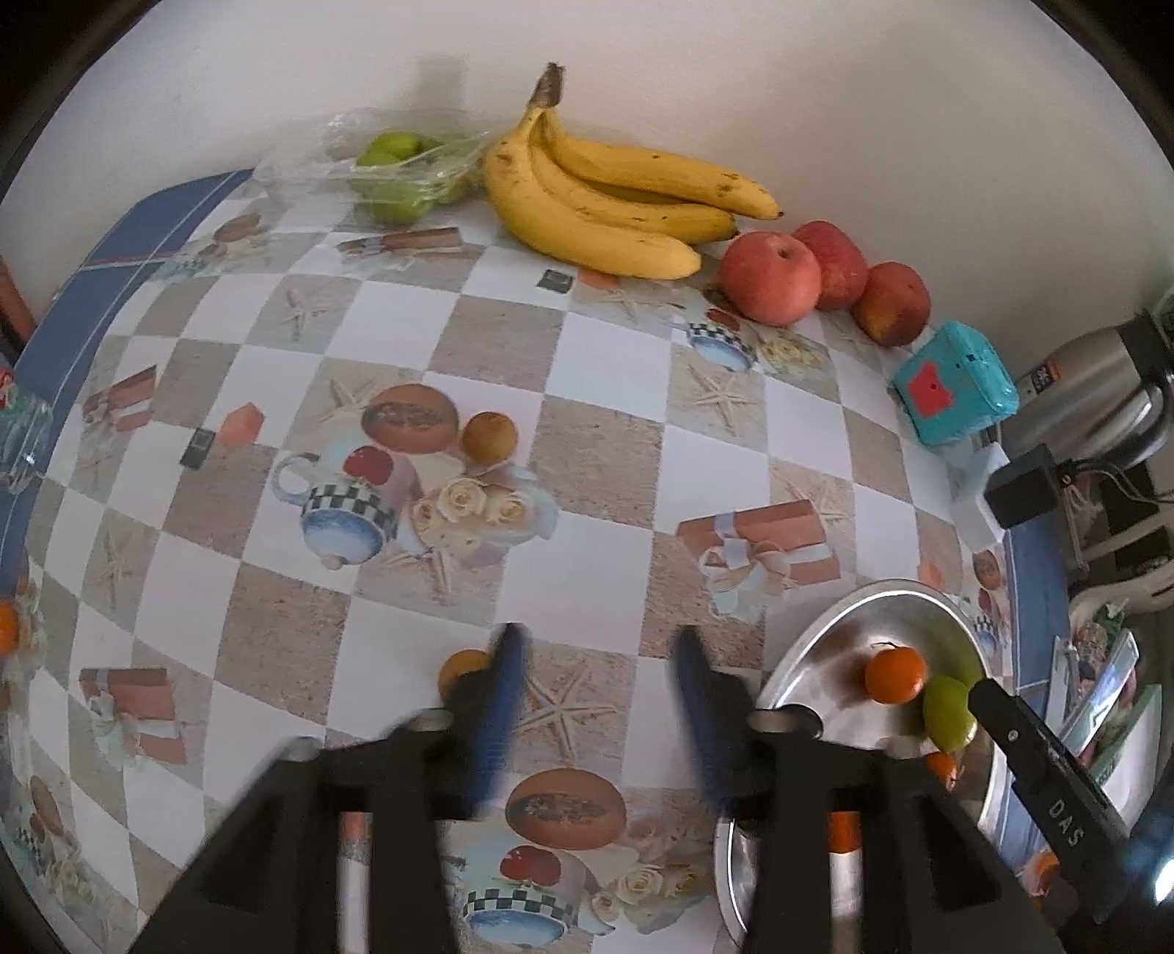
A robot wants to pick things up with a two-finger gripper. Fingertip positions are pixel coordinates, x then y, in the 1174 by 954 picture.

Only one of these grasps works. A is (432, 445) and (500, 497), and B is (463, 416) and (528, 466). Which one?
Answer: B

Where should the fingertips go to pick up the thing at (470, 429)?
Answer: [[442, 448], [539, 446]]

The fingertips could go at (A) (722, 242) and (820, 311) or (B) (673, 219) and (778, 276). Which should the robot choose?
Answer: A

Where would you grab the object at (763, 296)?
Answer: [[716, 245], [820, 317]]

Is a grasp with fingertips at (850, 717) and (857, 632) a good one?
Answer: No

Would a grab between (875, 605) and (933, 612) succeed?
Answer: No

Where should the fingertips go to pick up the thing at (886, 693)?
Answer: [[879, 721], [880, 632]]

